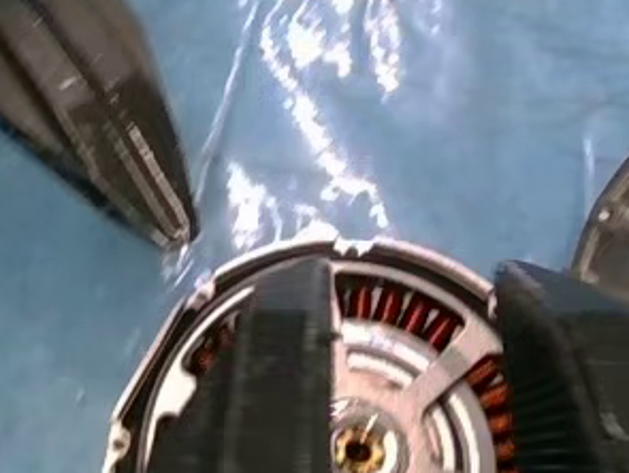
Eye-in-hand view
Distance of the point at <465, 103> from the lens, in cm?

approx. 24.7 cm

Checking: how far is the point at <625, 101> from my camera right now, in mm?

approx. 251 mm

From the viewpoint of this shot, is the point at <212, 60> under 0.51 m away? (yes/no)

yes

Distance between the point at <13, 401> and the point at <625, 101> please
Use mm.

approx. 189 mm

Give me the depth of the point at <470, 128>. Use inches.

approx. 9.6 in

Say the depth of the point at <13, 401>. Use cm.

approx. 20.3 cm

